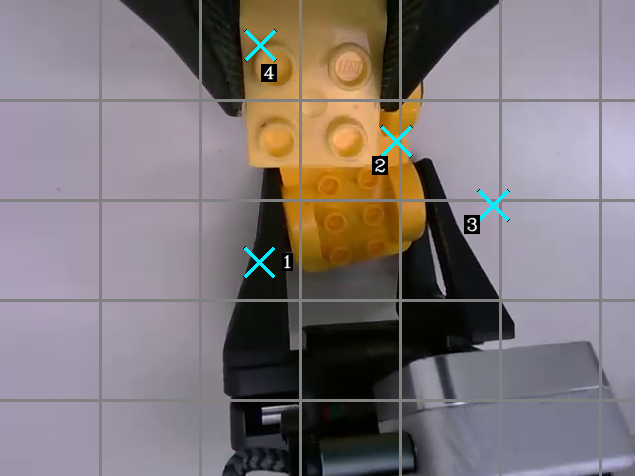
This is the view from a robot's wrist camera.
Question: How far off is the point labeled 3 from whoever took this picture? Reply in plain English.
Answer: 19.7 cm or so.

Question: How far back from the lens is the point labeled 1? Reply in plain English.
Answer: It's about 13.4 cm away.

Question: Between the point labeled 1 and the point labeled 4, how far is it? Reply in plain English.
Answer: Around 7.2 cm.

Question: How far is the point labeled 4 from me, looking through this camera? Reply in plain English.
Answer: It's roughly 8.3 cm from the lens.

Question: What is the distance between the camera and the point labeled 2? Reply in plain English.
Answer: About 14.7 cm from the camera.

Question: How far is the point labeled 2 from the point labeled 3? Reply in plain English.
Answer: Estimated: 8.1 cm.

